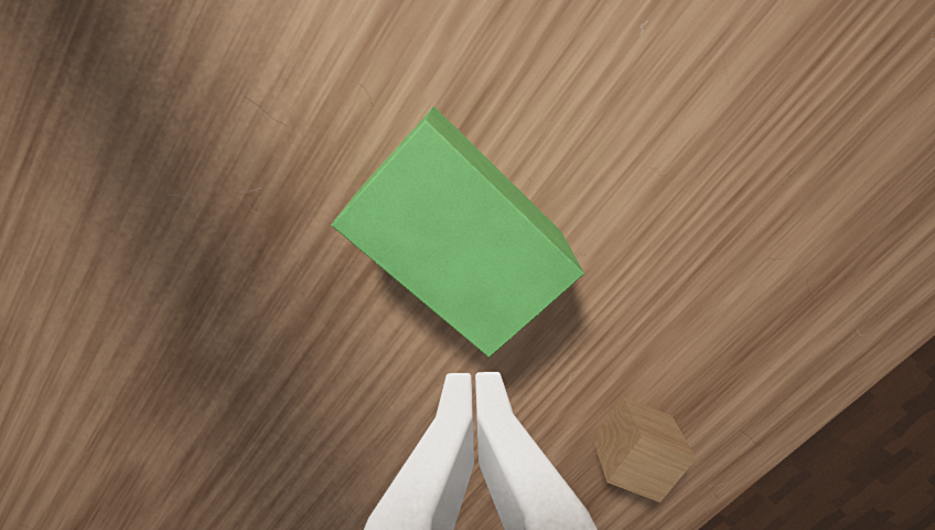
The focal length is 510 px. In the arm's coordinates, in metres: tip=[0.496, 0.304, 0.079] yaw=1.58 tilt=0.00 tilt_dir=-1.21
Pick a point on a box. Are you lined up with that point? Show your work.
Box: at (460, 235)
Going straight down, the gripper lands at: (469, 248)
Offset right in the picture ≈ -0.004 m
Offset up in the picture ≈ 0.007 m
Picture right, in the arm's axes = (cos(yaw), sin(yaw)) = (cos(1.58), sin(1.58)) = (-0.009, 1.000)
Picture up, in the arm's axes = (-sin(yaw), cos(yaw)) = (-1.000, -0.009)
Move = offset right × picture right + offset up × picture up = -0.004 × (-0.009, 1.000) + 0.007 × (-1.000, -0.009) = (-0.007, -0.004) m
Target = tip + move = (0.496, 0.304) + (-0.007, -0.004) = (0.489, 0.300) m
Length of the move = √((-0.007)² + (-0.004)²) = 0.008 m
Lined up (within 0.02 m)? 0.008 < 0.02, so yes
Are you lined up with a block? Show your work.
Block: at (642, 449)
Going straight down, the gripper lands at: (469, 248)
Offset right in the picture ≈ 0.102 m
Offset up in the picture ≈ -0.144 m
Picture right, in the arm's axes = (cos(yaw), sin(yaw)) = (cos(1.58), sin(1.58)) = (-0.009, 1.000)
Picture up, in the arm's axes = (-sin(yaw), cos(yaw)) = (-1.000, -0.009)
Move = offset right × picture right + offset up × picture up = 0.102 × (-0.009, 1.000) + (-0.144) × (-1.000, -0.009) = (0.143, 0.103) m
Target = tip + move = (0.496, 0.304) + (0.143, 0.103) = (0.639, 0.407) m
Length of the move = √(0.143² + 0.103²) = 0.176 m
Lined up (within 0.02 m)? 0.176 ≥ 0.02, so no
